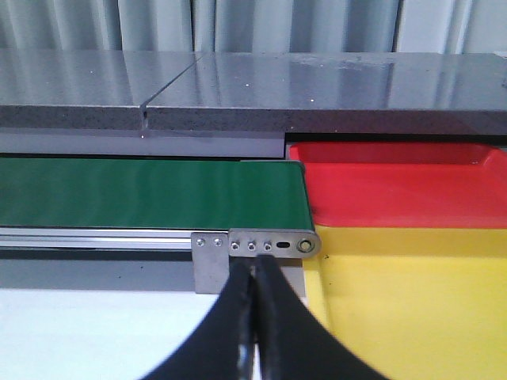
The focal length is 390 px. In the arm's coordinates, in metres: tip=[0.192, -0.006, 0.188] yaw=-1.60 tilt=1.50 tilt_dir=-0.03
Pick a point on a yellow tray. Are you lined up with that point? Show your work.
Yellow tray: pixel (411, 300)
Where the gripper would land if lowered vertically: below the image
Offset right in the image ≈ 0.133 m
Offset up in the image ≈ 0.187 m
Image right, in the arm's axes = (cos(yaw), sin(yaw)) = (cos(-1.60), sin(-1.60)) = (-0.029, -1.000)
Image up, in the arm's axes = (-sin(yaw), cos(yaw)) = (1.000, -0.029)
Move = offset right * image right + offset up * image up = 0.133 * (-0.029, -1.000) + 0.187 * (1.000, -0.029) = (0.183, -0.138) m
Target = tip + move = (0.192, -0.006) + (0.183, -0.138) = (0.375, -0.144) m
Distance to move = sqrt(0.183^2 + (-0.138)^2) = 0.229 m
Lined up (within 0.02 m)? 0.229 >= 0.02, so no
